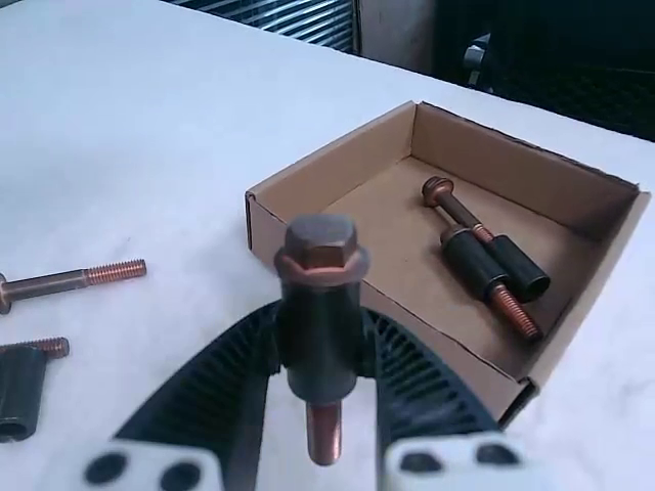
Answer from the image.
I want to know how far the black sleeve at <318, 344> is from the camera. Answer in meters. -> Depth: 0.117 meters.
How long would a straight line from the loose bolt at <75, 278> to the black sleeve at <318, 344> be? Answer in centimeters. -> Roughly 17.4 centimeters in a straight line.
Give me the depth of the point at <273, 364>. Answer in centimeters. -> About 11.9 centimeters from the camera.
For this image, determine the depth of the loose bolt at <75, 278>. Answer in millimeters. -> Depth: 235 millimeters.
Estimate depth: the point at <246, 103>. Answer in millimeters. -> Approximately 404 millimeters.
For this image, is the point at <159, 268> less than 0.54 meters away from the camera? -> yes
